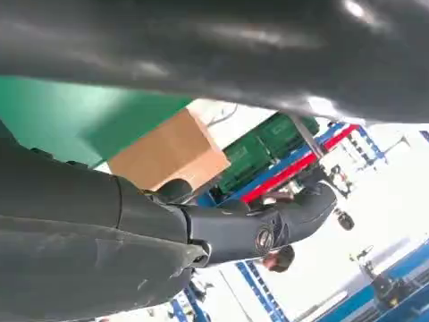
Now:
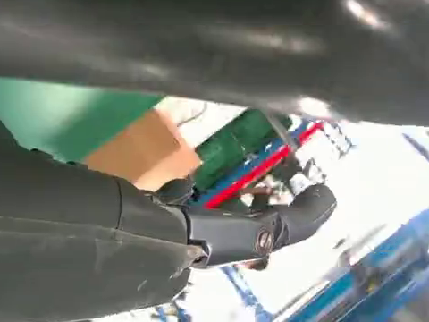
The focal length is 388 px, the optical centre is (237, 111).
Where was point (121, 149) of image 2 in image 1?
[152, 148]
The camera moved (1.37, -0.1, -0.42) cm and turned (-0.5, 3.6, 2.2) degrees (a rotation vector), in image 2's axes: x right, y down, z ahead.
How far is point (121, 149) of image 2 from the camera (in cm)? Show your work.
Match in image 1: (152, 148)
Lens distortion: small
With the camera's turn undone = (152, 148) rotated by (0.5, -3.6, -2.2) degrees = (128, 149)
Parallax in x = 128 - 121 = 7 px, too small to triangulate
Depth by eye: about 81.1 cm
